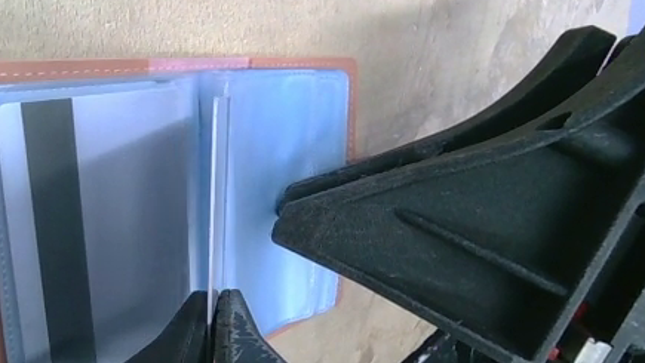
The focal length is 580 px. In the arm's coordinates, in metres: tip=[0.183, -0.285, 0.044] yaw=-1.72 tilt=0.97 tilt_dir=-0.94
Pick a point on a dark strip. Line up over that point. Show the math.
Dark strip: at (48, 126)
Spot straight below the gripper: (152, 278)
Gap right in the image: about -0.031 m
Gap up in the image: about 0.045 m
Image right, in the arm's axes = (cos(yaw), sin(yaw)) = (cos(-1.72), sin(-1.72)) = (-0.149, -0.989)
Image up, in the arm's axes = (-sin(yaw), cos(yaw)) = (0.989, -0.149)
Move = gap right * image right + gap up * image up = -0.031 * (-0.149, -0.989) + 0.045 * (0.989, -0.149) = (0.049, 0.024) m
Target = tip + move = (0.183, -0.285) + (0.049, 0.024) = (0.232, -0.261) m
Length of the move = sqrt(0.049^2 + 0.024^2) = 0.055 m
Lined up before the move (within 0.02 m)? 0.055 >= 0.02, so no
